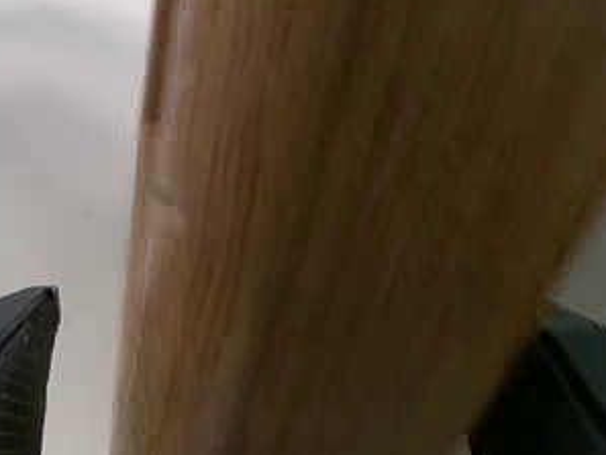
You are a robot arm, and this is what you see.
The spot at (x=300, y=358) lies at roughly 6.5 cm from the camera.
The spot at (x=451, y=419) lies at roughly 7.2 cm from the camera.
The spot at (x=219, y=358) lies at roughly 6.6 cm from the camera.
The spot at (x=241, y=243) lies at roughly 6.1 cm from the camera.
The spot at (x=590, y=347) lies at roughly 8.0 cm from the camera.
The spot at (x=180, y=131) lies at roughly 6.3 cm from the camera.
